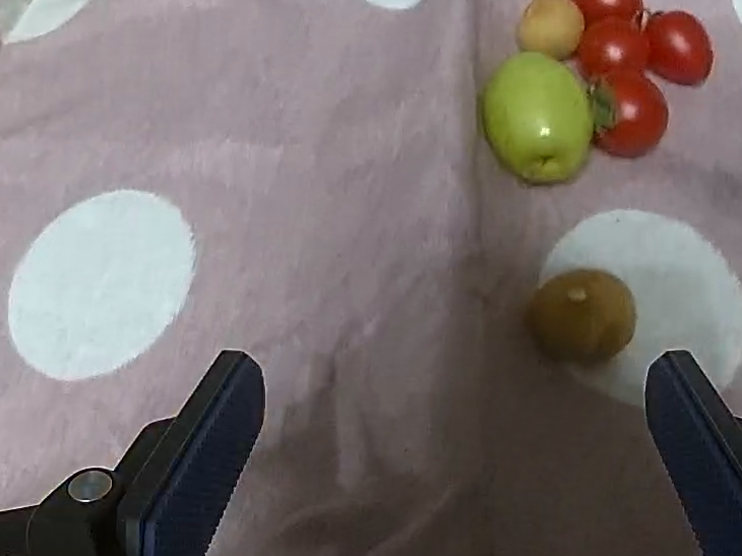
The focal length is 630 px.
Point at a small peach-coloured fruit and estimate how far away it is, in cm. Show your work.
Location: (551, 26)
Edges: (521, 17), (583, 33)
Span in the image = √((583 - 521)² + (33 - 17)²) = 64 px
Actual span ≈ 2.4 cm
Distance from the camera = focal length · actual span / span in the image = 630 · 2.4 / 64 = 23.6 cm
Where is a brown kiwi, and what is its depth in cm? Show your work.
Location: (579, 315)
Edges: (524, 318), (636, 318)
Span in the image = 636 - 524 = 112 px
Actual span ≈ 2.9 cm
Distance from the camera = focal length · actual span / span in the image = 630 · 2.9 / 112 = 16.3 cm
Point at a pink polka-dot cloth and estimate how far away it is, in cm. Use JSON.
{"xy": [262, 107], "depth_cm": 21.9}
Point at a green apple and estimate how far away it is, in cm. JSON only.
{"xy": [536, 115], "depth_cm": 18.5}
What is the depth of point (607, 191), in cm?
20.3
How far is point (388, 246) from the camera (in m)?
0.17
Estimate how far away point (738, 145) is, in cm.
21.9
